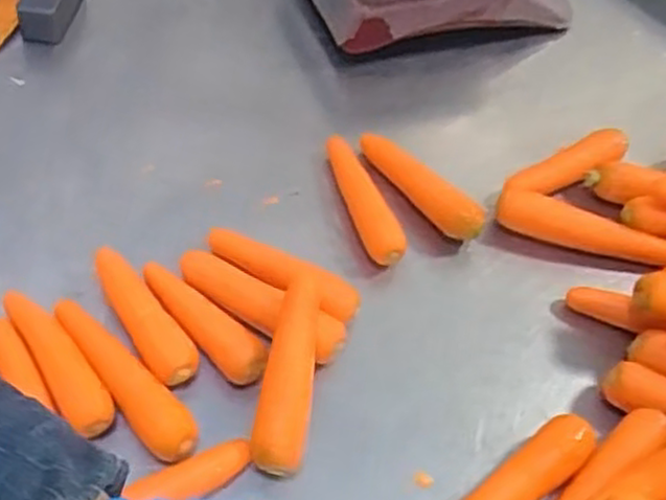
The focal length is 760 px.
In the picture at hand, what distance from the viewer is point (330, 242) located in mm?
819

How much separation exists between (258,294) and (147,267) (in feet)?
0.379

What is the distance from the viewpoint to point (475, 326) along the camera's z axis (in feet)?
2.581

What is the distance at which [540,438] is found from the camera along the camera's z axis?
67.2 cm

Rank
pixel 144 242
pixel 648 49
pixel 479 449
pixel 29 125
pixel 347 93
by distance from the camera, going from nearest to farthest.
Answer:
1. pixel 479 449
2. pixel 144 242
3. pixel 29 125
4. pixel 347 93
5. pixel 648 49

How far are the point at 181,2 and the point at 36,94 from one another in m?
0.293

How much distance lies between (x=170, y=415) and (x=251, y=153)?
1.210ft

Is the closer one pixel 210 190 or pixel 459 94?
pixel 210 190

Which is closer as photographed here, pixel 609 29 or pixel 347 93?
pixel 347 93

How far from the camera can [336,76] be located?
1065 millimetres

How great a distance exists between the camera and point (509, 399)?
73.2 cm

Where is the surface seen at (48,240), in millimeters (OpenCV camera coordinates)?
(-304, -11, 786)

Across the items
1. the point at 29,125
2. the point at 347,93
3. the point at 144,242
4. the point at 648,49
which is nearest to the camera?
the point at 144,242

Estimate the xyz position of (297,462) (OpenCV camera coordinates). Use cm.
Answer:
(-2.9, 17.3, 62.2)

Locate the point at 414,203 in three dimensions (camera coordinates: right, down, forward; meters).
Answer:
(0.086, -0.050, 0.855)

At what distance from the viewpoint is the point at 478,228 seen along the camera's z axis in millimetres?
829

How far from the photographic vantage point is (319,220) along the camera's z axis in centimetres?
84.3

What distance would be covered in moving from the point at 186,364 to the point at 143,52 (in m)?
0.534

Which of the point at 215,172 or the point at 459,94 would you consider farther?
the point at 459,94

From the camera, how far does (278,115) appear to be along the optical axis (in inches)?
38.22

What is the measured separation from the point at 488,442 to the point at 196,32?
0.684 m

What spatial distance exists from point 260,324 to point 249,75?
433 millimetres

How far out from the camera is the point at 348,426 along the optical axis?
0.687 metres
